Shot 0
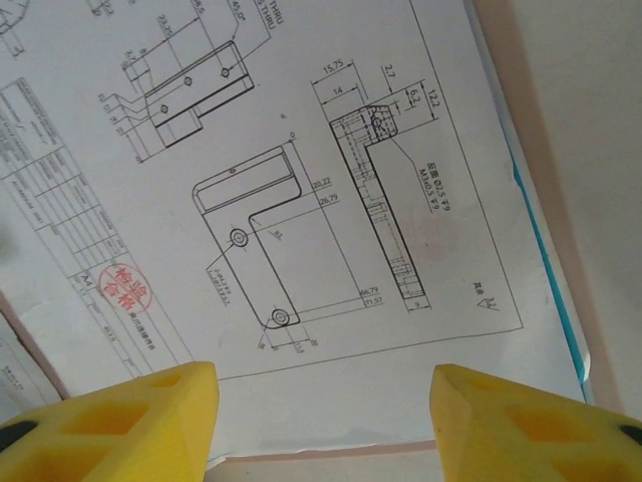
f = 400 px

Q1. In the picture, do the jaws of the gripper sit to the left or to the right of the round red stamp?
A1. right

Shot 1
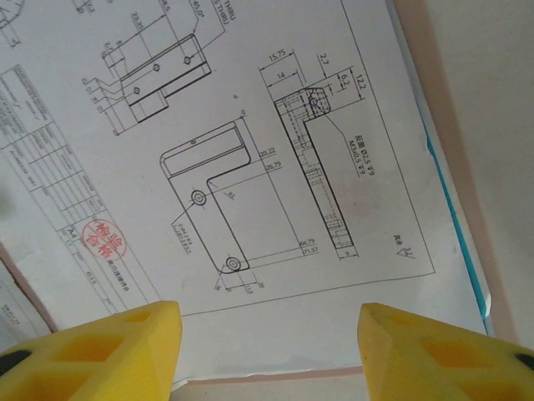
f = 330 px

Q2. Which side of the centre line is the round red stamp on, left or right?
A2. left

